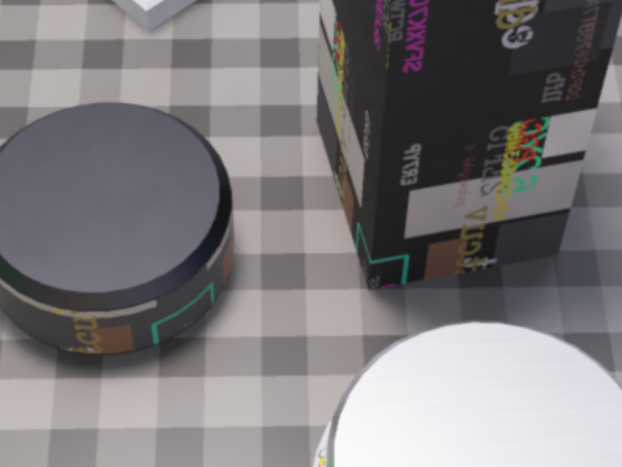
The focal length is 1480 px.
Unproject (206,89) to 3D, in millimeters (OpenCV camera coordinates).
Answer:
(-39, -54, 555)

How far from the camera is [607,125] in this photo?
0.548 metres

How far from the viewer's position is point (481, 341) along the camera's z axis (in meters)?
0.362

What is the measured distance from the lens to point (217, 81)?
0.557 m

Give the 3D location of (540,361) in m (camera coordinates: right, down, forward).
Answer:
(0.056, 0.031, 0.359)

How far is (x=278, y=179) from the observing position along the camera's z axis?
1.741 feet

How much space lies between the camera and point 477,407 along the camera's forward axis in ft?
1.152

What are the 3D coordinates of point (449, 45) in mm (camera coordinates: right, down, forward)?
(38, -52, 410)

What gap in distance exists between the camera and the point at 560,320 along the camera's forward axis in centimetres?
49.8

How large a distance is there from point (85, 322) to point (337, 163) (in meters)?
0.109

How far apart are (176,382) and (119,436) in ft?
0.086

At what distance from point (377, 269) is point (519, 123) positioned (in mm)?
77

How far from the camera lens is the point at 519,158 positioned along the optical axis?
0.461m

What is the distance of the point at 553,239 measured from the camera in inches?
19.82

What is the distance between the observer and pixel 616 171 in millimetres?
535
